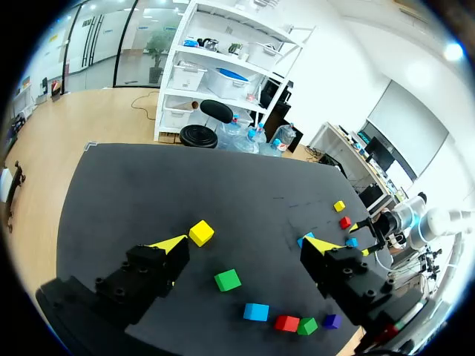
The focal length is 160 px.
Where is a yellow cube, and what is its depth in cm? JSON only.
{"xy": [201, 232], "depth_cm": 24.4}
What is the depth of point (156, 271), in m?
0.055
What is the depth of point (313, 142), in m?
2.885
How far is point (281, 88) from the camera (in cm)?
140.2
